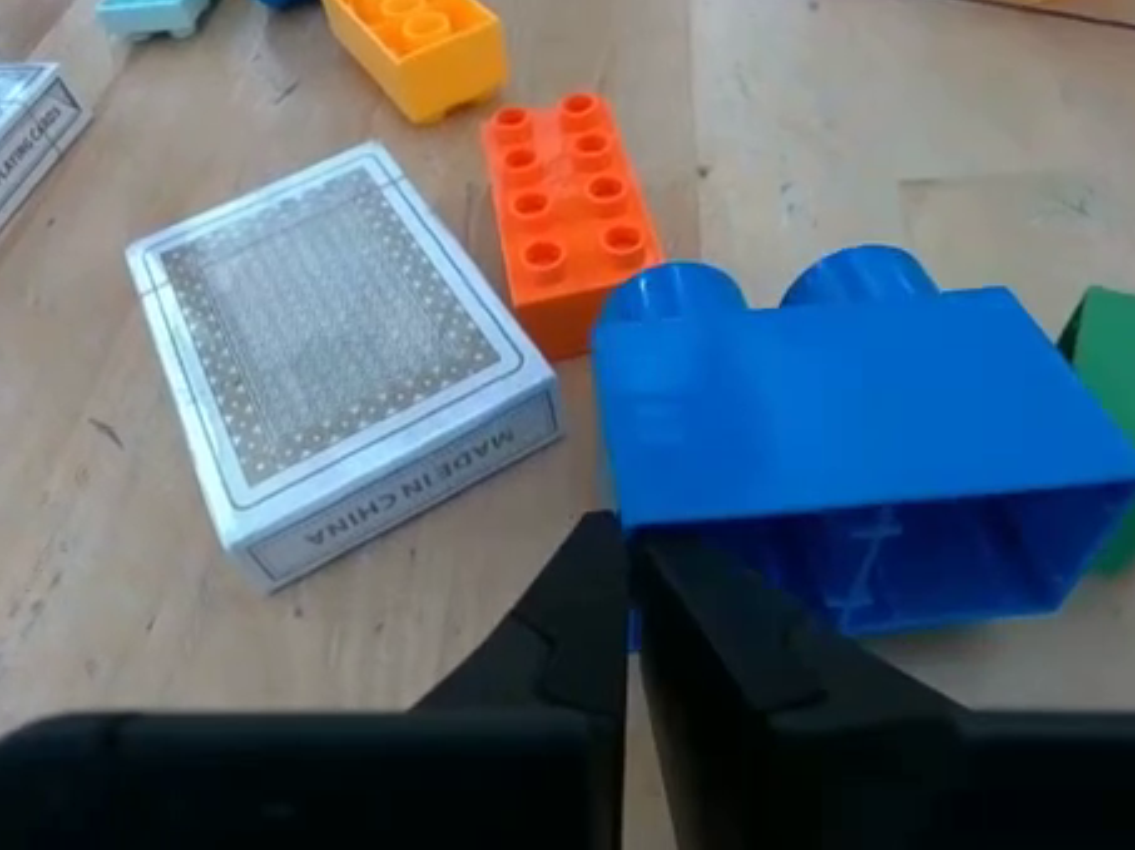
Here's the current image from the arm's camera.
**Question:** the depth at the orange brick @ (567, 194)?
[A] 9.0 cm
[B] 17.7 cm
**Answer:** B

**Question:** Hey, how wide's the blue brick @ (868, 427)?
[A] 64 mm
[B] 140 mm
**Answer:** A

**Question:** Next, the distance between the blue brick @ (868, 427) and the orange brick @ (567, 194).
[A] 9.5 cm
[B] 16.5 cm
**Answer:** A

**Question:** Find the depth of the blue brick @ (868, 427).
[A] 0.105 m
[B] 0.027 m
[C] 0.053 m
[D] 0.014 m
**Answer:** A

